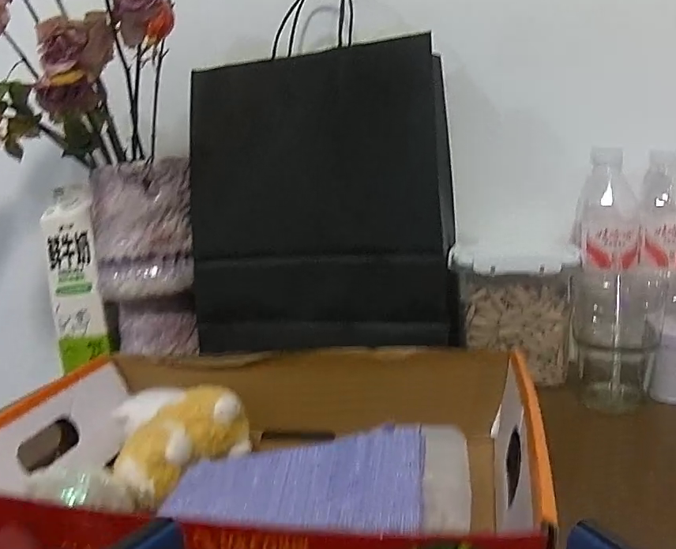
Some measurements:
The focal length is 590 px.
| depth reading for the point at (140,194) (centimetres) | 59.4 |
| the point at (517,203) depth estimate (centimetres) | 60.3 |
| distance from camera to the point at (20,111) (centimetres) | 61.2 |
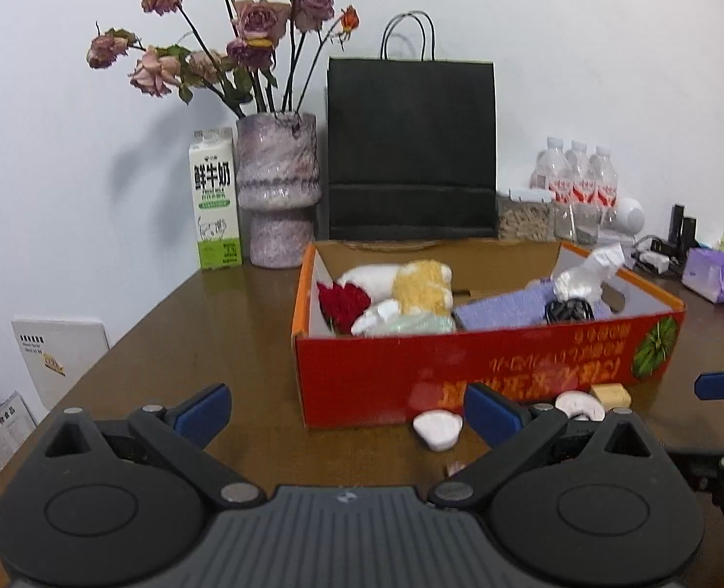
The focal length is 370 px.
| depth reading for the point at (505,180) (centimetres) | 63.1 |
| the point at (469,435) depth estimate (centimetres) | 22.0 |
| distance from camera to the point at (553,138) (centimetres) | 56.2 |
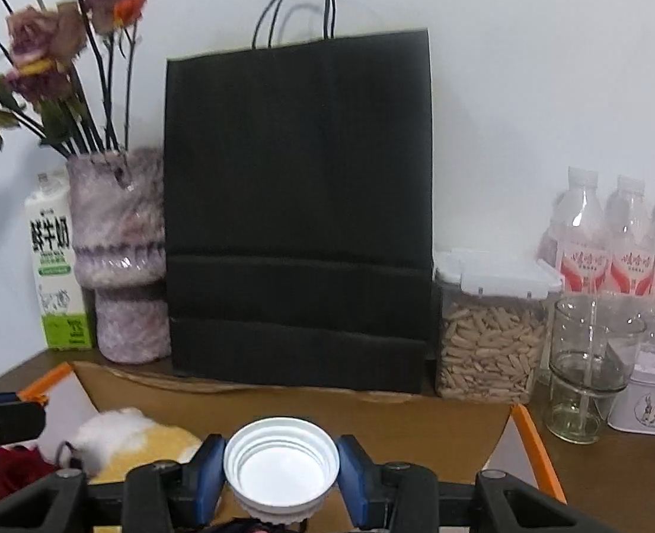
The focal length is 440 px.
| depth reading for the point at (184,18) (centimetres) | 47.3 |
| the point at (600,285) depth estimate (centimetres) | 38.1 |
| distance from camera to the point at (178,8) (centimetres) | 47.2 |
